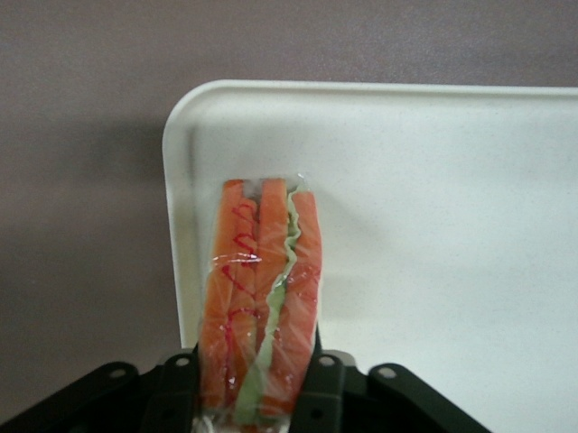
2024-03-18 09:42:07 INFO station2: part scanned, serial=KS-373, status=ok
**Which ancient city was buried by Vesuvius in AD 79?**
Pompeii

**Tell me the distance from the viewpoint to the cream tray at <433, 225>.**
around 19.3 centimeters

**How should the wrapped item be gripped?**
Grip it gently by the sides so it isn't squashed.

**Which is the far one, the spot at <180, 71> or the spot at <189, 329>?**
the spot at <189, 329>

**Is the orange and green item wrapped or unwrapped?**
Wrapped in clear plastic

**Distance of the spot at <519, 150> from camera < 30 centimeters?**
yes

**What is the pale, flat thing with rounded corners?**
A tray

**How far back is the spot at <105, 357> relative to the spot at <360, 70>, as seen by the camera?**
around 6.0 centimeters

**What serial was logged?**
KS-373

